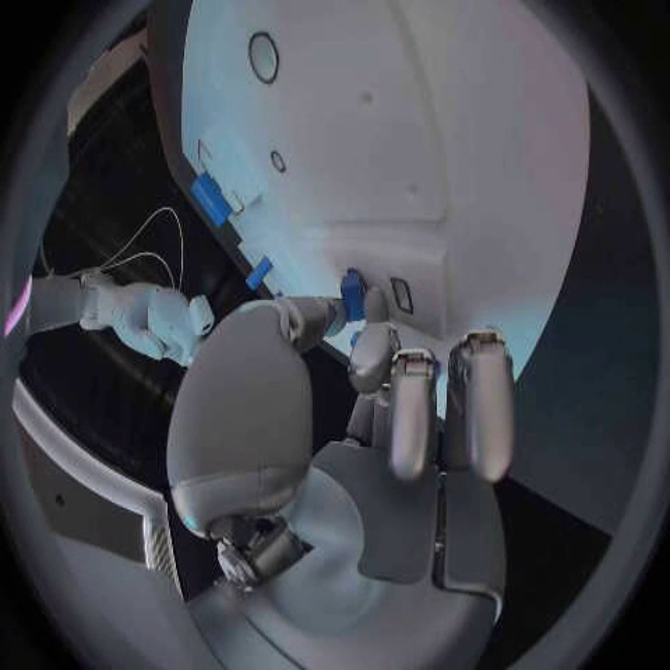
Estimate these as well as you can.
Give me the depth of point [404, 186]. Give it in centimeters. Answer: 6.1
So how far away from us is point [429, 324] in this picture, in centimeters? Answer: 10.9
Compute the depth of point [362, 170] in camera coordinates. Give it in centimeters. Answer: 6.7
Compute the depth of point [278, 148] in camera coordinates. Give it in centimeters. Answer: 8.3
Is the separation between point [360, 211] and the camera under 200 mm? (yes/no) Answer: Yes.
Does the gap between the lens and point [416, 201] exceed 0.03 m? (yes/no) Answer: Yes.
